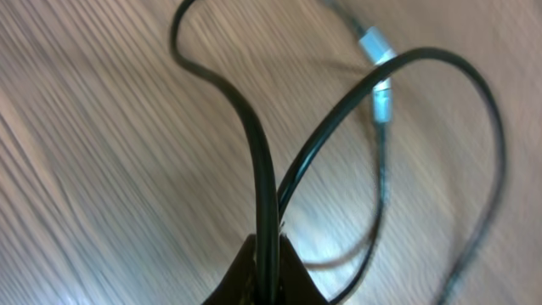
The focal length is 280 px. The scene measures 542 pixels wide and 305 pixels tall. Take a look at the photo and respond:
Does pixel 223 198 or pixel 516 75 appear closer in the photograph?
pixel 223 198

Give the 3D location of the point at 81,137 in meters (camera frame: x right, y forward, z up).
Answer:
(-0.123, 0.178, 0.010)

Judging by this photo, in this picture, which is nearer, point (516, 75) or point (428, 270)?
point (428, 270)

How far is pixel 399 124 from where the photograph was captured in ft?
0.672

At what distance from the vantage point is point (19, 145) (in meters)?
0.173

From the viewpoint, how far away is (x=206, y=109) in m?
0.189

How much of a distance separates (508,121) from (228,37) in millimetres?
227

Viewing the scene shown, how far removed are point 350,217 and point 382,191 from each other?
0.100ft

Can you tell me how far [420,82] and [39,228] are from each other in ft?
0.920

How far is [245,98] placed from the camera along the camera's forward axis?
0.193 meters

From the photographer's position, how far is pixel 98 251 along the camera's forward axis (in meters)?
0.171

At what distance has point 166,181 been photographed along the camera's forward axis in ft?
0.594

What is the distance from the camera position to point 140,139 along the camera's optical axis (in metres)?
0.182

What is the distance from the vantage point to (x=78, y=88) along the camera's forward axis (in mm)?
181

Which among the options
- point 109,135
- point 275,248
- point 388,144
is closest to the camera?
point 275,248

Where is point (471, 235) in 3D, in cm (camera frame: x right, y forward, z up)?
(14.8, 20.2, -6.2)

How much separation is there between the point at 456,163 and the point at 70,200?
27.0 centimetres

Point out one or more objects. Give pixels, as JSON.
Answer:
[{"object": "held cable", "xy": [264, 160]}]
